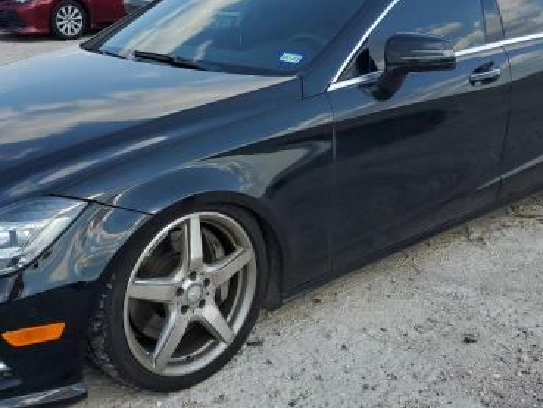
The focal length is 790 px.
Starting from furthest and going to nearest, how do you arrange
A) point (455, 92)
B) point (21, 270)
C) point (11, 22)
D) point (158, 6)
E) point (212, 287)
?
1. point (11, 22)
2. point (158, 6)
3. point (455, 92)
4. point (212, 287)
5. point (21, 270)

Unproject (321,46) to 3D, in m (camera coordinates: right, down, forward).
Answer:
(0.21, -0.66, 3.31)

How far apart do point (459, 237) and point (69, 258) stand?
2606 millimetres

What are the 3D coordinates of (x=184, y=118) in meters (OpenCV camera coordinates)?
(-0.32, -0.31, 2.90)

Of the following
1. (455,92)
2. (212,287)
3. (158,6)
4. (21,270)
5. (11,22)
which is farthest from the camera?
(11,22)

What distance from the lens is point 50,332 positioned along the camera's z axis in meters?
2.51

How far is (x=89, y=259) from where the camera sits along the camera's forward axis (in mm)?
2516

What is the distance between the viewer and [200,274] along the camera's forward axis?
290 cm

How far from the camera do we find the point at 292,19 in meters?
3.53

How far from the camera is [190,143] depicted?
9.16ft

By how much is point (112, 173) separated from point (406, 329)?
5.05 feet

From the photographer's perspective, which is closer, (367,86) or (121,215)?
(121,215)

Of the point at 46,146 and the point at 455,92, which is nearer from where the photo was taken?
the point at 46,146

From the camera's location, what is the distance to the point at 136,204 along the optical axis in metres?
2.60

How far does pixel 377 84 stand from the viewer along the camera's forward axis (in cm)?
334

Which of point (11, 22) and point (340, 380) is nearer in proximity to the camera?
point (340, 380)

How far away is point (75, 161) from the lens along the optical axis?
2.63 m

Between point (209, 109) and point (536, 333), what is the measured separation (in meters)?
1.70

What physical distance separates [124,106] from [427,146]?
139 centimetres

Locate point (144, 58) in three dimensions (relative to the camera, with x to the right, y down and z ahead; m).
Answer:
(-0.61, -0.70, 3.74)

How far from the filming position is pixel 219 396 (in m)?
2.95

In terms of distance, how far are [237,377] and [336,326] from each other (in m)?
0.60

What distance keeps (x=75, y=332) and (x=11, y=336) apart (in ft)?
0.70
